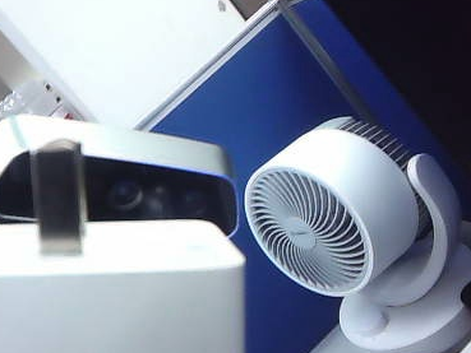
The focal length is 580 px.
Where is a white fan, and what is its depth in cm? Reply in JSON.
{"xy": [342, 208], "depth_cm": 63.8}
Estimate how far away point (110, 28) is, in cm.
177.3
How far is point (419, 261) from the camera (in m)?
0.686
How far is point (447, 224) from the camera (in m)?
0.644
